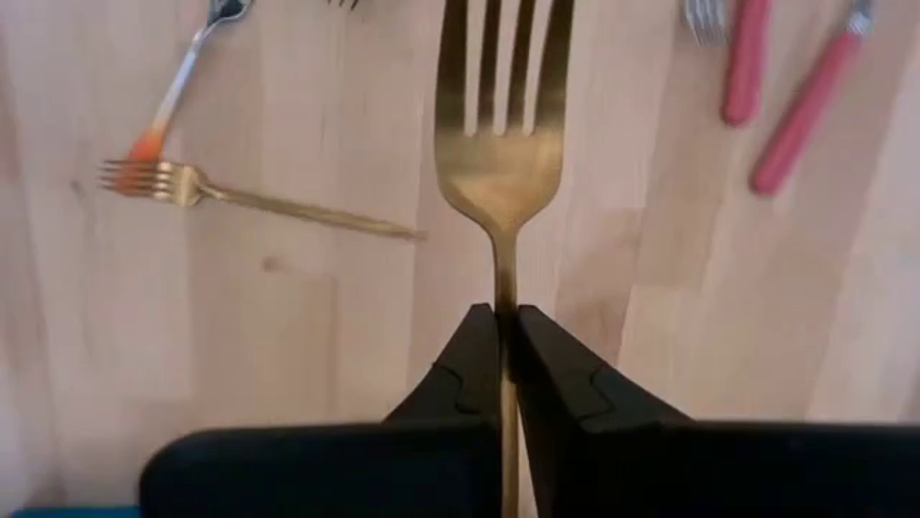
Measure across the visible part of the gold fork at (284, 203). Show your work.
Actual size: about 18.7 cm
Opposite edges: (102, 169), (408, 227)
Apparent size = sqrt((408 - 102)^2 + (227 - 169)^2) = 311 px
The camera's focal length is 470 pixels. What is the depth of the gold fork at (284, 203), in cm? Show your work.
Depth = focal length * actual size / apparent size = 470 * 18.7 / 311 = 28.3 cm
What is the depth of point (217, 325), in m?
0.301
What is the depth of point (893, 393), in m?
0.322
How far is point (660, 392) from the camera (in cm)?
31.9
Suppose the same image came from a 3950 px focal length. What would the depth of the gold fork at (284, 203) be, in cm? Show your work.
Depth = focal length * actual size / apparent size = 3950 * 18.7 / 311 = 237.5 cm
